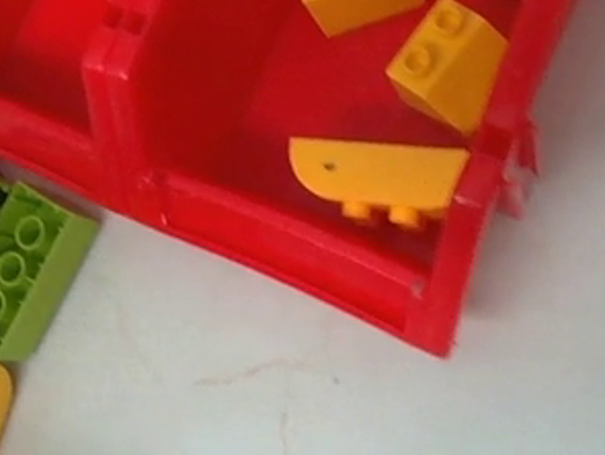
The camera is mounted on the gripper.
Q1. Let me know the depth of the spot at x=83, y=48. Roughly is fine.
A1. 34 centimetres

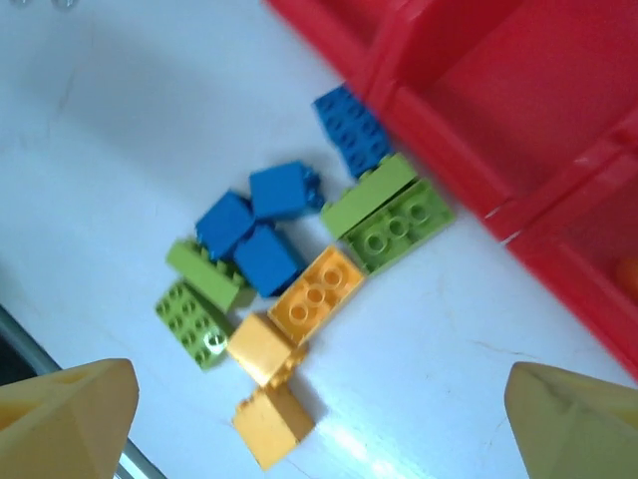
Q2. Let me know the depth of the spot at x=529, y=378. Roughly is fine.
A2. 8 centimetres

